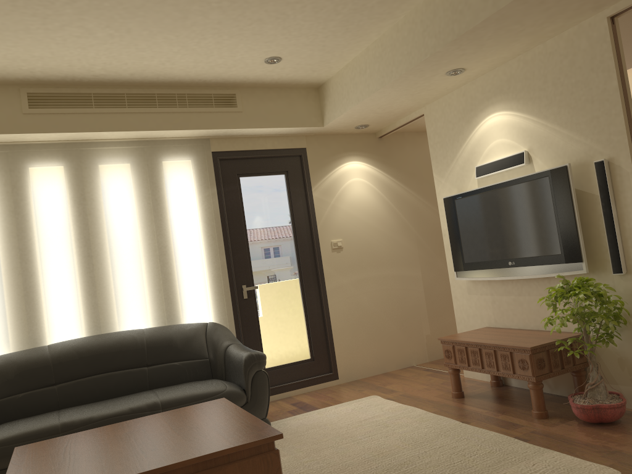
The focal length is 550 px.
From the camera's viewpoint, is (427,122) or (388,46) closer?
(388,46)

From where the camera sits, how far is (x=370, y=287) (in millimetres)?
5872

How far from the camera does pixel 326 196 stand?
5.76 meters

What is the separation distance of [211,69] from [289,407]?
3.05 metres

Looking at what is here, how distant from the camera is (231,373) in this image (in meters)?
4.41

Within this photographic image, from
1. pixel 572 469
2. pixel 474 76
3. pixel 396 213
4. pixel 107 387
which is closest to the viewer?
pixel 572 469

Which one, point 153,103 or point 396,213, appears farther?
point 396,213

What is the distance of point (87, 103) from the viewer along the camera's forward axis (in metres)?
4.58

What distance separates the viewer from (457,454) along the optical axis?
3270mm

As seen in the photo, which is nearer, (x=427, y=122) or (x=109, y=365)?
(x=109, y=365)

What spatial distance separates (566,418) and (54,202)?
430cm

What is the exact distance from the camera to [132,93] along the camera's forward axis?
474cm

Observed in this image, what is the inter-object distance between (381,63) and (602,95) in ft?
5.47

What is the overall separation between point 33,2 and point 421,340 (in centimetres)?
474

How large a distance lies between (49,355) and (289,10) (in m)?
3.12

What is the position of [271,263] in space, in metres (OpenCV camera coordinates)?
(-0.45, 0.26, 5.49)

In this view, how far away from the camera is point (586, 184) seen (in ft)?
12.4

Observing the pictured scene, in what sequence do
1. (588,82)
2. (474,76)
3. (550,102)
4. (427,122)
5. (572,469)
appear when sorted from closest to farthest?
(572,469) < (588,82) < (550,102) < (474,76) < (427,122)

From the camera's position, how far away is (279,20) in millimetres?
3893

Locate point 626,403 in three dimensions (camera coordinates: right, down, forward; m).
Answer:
(1.91, 1.03, 3.37)

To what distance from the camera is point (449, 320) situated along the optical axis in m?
6.25

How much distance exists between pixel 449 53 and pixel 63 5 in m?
2.55

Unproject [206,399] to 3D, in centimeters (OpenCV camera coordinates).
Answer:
(-80, 118, 399)
